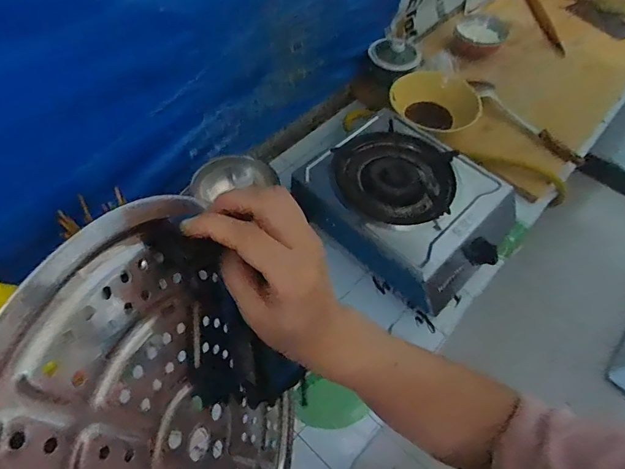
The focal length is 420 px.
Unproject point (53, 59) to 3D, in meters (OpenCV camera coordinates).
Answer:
(-0.316, -0.213, 0.505)

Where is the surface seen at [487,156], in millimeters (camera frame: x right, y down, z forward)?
(454, -201, 1118)

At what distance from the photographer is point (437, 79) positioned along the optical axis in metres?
1.01

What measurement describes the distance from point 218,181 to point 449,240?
0.41 metres

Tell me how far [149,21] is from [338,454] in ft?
2.18

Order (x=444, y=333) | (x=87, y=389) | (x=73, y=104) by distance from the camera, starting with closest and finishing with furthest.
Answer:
(x=87, y=389)
(x=73, y=104)
(x=444, y=333)

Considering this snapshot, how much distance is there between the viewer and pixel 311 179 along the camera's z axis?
31.71 inches

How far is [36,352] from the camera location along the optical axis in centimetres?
16.6

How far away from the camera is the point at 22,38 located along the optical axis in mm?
474

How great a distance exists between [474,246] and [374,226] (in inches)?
7.18

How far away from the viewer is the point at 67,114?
0.55 meters

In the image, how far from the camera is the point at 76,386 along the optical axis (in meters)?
0.18

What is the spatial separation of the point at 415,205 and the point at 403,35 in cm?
59.2

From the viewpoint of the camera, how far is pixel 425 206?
2.583 ft

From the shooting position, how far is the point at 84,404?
0.18 m

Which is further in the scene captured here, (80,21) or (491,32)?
(491,32)

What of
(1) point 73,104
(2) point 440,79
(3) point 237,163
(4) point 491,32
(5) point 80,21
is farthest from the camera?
(4) point 491,32

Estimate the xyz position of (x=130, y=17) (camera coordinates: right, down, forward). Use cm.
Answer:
(-22.8, -27.1, 52.3)

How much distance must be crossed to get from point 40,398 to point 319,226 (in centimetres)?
69.1

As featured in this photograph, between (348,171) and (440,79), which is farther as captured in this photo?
(440,79)

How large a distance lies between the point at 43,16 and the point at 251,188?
413mm

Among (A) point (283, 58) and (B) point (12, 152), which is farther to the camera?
(A) point (283, 58)

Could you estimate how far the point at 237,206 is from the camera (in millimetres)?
246
